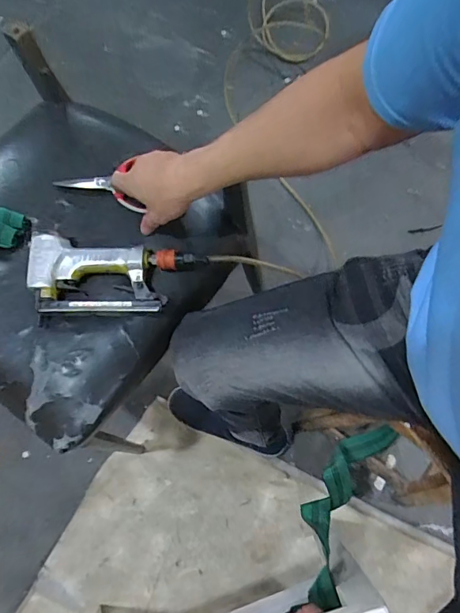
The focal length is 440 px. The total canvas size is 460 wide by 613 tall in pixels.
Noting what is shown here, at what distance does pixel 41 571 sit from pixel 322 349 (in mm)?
839

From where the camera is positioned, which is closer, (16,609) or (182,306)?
(182,306)

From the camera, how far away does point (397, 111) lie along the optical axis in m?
0.35

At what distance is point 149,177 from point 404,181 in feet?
2.74

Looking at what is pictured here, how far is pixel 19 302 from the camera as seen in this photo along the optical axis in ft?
2.15

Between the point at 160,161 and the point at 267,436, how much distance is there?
0.56 m

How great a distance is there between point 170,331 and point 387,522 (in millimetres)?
685

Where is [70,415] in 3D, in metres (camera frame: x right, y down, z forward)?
(-0.221, 0.151, 0.610)

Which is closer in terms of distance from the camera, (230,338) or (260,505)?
(230,338)

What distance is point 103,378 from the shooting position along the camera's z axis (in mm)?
621

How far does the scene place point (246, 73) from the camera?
1.19 metres

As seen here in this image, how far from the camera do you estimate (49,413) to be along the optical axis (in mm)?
612

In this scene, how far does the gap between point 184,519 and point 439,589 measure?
0.55 metres

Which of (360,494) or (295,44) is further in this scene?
(295,44)

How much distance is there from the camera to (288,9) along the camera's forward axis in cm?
118.2

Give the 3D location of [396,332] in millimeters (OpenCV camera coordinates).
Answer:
(182, 29, 479)

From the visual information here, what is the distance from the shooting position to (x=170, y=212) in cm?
58.5

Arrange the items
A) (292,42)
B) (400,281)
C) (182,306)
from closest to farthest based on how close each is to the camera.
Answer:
(400,281), (182,306), (292,42)

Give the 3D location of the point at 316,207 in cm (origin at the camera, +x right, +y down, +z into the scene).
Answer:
(22.4, -25.7, 113.9)

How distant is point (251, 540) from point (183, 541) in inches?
5.87

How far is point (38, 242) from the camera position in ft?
2.08

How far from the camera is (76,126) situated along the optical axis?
756mm

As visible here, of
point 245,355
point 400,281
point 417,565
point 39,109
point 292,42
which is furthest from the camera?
point 292,42
